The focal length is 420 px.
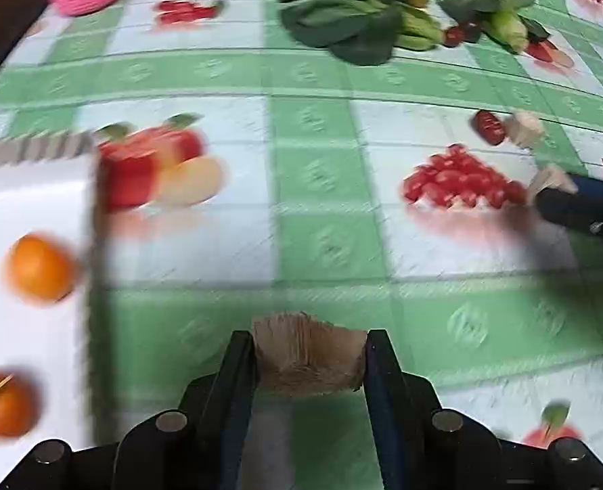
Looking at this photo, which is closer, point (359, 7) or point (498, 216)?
point (498, 216)

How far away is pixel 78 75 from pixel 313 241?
230 mm

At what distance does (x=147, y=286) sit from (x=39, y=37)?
297mm

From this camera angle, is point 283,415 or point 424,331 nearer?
point 283,415

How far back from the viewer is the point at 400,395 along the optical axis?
8.6 cm

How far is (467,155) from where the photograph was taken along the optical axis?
0.265m

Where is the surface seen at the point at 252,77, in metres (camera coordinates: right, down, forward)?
(-0.036, -0.121, 0.284)

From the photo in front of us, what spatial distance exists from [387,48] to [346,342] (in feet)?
0.935

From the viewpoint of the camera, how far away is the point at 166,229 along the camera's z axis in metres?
0.214

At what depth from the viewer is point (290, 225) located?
0.223 meters

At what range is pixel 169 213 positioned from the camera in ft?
0.718

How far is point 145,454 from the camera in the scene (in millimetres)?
66

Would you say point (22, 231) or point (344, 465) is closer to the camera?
point (344, 465)

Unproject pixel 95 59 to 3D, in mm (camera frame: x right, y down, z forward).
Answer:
(-169, -149, 286)

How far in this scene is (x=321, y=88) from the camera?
0.933 feet

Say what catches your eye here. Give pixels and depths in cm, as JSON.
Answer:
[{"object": "brown fuzzy block", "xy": [309, 356], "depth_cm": 10.3}]

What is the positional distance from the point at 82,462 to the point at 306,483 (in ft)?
0.377

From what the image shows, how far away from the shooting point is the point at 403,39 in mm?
319
